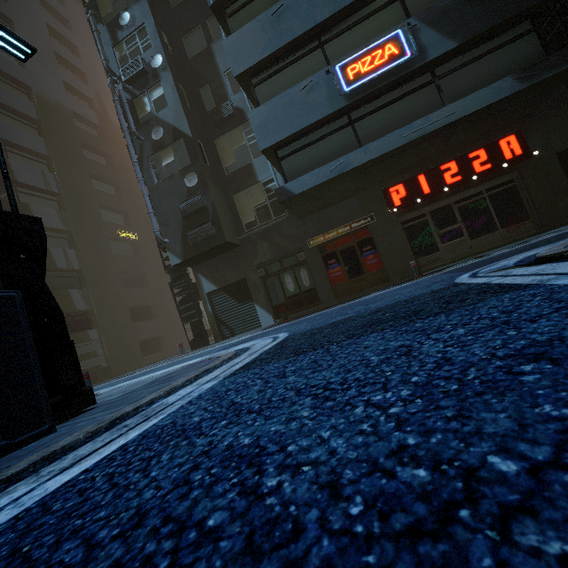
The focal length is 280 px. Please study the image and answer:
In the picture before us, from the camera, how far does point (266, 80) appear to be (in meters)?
10.4

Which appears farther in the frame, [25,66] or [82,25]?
[82,25]

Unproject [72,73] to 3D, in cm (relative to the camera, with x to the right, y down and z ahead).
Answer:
(-2043, -2034, 2741)

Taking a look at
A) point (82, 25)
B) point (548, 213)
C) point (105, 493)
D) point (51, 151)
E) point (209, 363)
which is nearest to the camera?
point (105, 493)

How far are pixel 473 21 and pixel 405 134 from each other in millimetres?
3475

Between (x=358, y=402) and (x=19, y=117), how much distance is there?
99.7 feet

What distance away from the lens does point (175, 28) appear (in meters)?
14.6

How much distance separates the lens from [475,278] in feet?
12.8

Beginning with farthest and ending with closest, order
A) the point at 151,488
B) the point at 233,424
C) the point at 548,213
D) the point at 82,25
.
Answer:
the point at 82,25 → the point at 548,213 → the point at 233,424 → the point at 151,488

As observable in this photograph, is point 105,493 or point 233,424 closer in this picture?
point 105,493

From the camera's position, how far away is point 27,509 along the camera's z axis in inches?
46.3

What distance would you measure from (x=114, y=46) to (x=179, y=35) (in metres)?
3.21

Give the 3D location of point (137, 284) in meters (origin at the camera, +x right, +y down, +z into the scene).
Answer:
(-13.28, 0.04, 25.67)

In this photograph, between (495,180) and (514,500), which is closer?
(514,500)

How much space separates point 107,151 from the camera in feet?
89.5

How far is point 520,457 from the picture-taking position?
0.57m

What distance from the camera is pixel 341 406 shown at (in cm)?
113

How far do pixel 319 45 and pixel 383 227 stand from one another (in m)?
6.80

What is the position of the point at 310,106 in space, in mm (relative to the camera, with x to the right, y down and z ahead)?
(879, -5977, 9539)

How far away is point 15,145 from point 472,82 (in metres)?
26.6

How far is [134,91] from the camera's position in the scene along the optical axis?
13.5 m

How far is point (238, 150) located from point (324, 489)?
15.0 meters

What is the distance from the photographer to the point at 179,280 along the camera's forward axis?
14.6 meters
